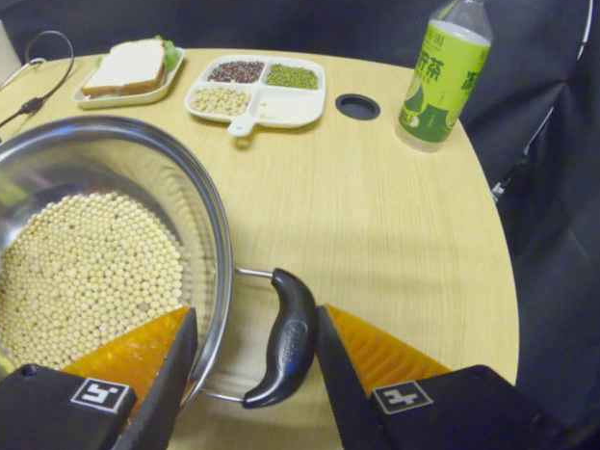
Which of the two, the spot at (332, 65) or the spot at (252, 222), is further from the camera?
Answer:
spot at (332, 65)
Which of the two, the pot at pixel (117, 157) or the spot at (76, 42), is further from the camera?
Answer:
spot at (76, 42)
Which of the two, the spot at (475, 111) or the spot at (66, 199), is further from the camera?
Answer:
spot at (475, 111)
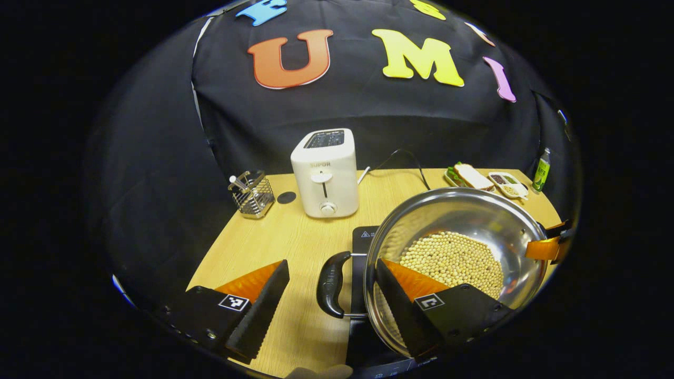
Which of the two, the toaster at pixel (325, 171) or the utensil rack at pixel (254, 196), is further from the camera?
Answer:
utensil rack
Which of the two, the spot at (242, 180) or the spot at (206, 180), is further from the camera?
Answer:
spot at (206, 180)
Which of the two, the spot at (237, 110) or the spot at (230, 249), is further from the camera?
Answer:
spot at (237, 110)
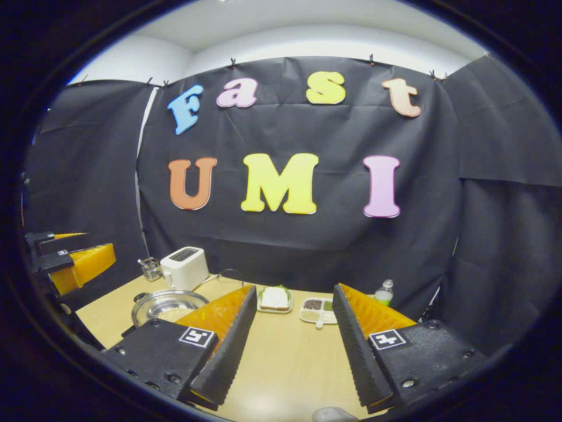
Which of the two, the divided tray at pixel (318, 310) or the spot at (137, 224), is further from the camera?
Answer:
spot at (137, 224)
Which of the two, the white toaster at pixel (185, 266) or the spot at (277, 143), is further from the camera?
Answer:
spot at (277, 143)
Which of the two, the sandwich plate at pixel (274, 299) or the pot at pixel (168, 306), is further from the camera?
Answer:
sandwich plate
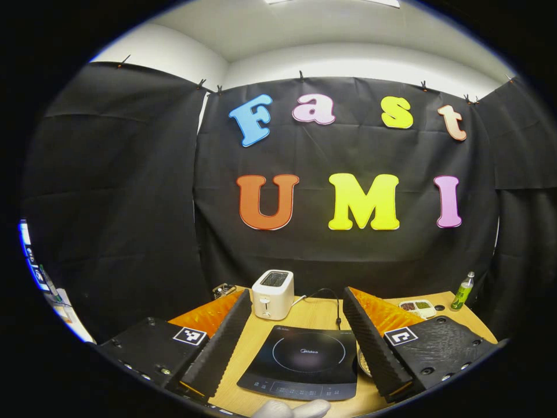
Which of the two, the spot at (192, 112) or the spot at (446, 255), is further from the camera?
Answer:
spot at (192, 112)
